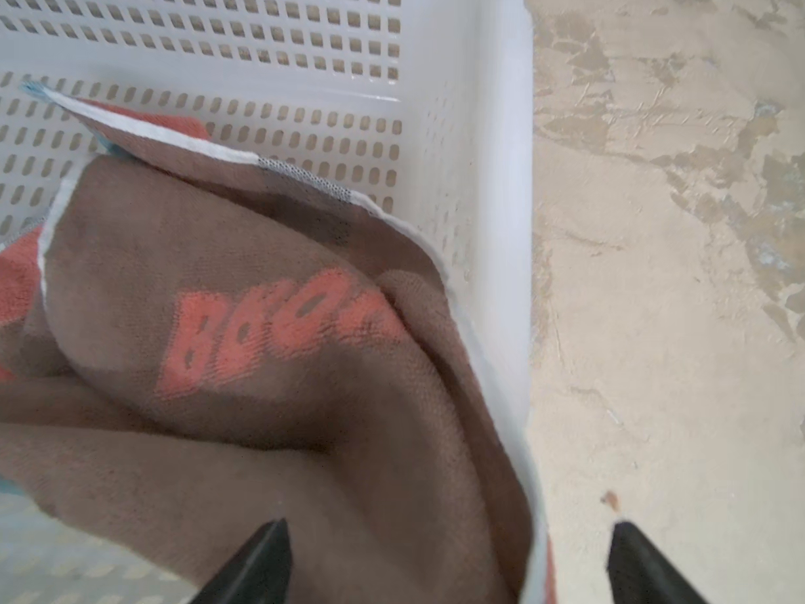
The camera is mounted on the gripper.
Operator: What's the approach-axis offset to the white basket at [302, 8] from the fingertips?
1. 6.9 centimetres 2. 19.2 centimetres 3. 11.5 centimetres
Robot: 2.
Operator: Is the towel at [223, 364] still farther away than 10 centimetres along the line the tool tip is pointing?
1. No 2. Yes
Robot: 1.
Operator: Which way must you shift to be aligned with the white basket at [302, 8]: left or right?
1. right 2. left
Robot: 2.
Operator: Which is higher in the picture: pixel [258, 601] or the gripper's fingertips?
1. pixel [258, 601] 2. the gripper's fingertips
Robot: 2.
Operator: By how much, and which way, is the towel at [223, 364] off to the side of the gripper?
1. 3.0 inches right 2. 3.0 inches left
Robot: 2.
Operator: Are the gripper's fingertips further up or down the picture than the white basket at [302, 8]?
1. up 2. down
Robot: 2.
